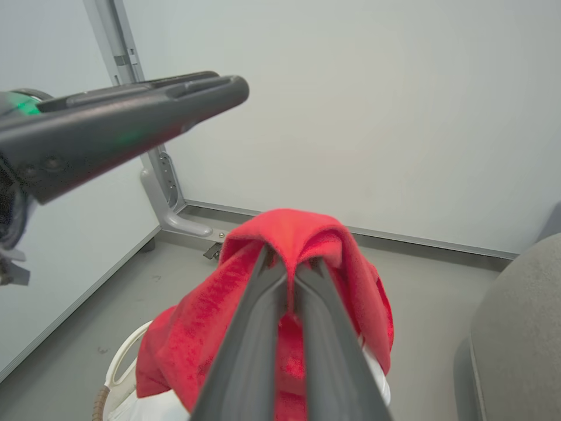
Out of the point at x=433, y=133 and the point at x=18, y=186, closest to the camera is the point at x=18, y=186.
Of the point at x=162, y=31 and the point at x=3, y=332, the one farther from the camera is the point at x=162, y=31.
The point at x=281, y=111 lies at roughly 63.8 cm from the camera.
